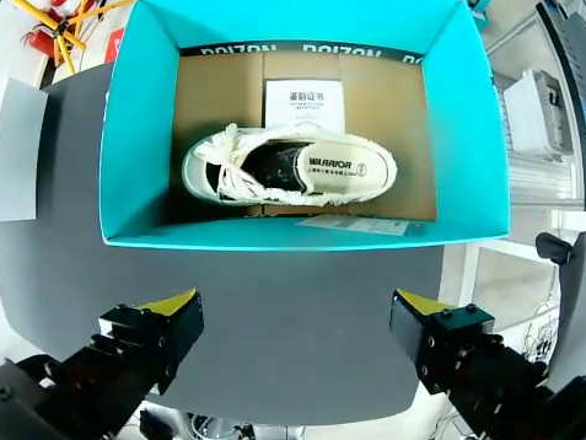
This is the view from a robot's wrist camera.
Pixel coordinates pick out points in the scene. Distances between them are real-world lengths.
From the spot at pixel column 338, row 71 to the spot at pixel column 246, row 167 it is 204 mm.
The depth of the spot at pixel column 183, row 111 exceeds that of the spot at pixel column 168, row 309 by 242 mm.
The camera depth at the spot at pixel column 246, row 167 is 275 mm.
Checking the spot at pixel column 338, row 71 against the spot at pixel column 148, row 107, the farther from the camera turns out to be the spot at pixel column 338, row 71.
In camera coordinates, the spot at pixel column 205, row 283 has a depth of 358 mm.
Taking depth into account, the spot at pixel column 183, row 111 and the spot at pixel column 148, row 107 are 79 mm apart.
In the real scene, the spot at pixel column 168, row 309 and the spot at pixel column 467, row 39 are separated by 371 mm, point to point.
